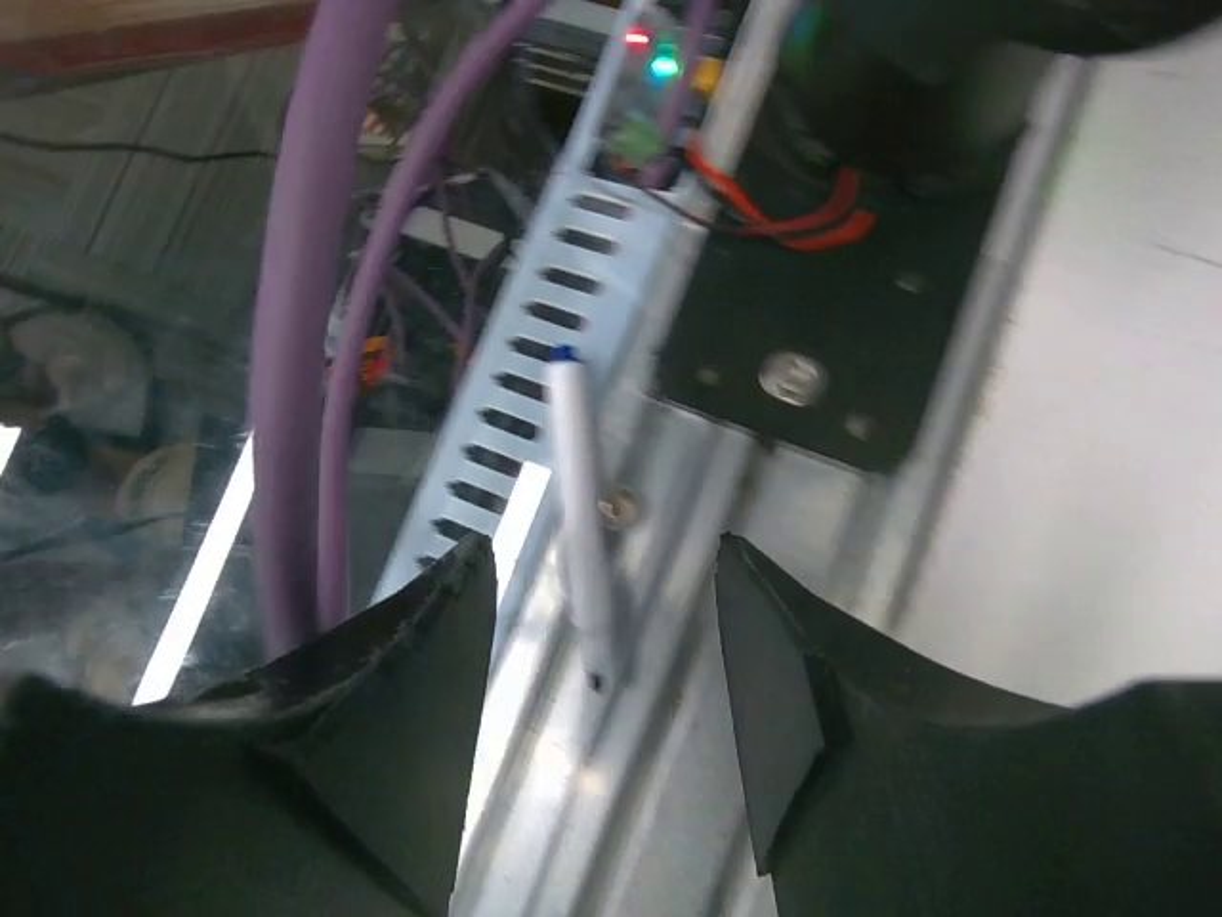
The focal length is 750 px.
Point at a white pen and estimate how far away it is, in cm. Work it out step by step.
Location: (575, 430)
Endpoints: (564, 346), (598, 688)
Size in pixels = √((598 − 564)² + (688 − 346)²) = 344 px
Real size ≈ 8.9 cm
Depth = focal length × real size / size in pixels = 750 × 8.9 / 344 = 19.4 cm
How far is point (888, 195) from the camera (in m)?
0.193
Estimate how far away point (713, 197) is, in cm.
20.2
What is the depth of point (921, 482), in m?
0.186
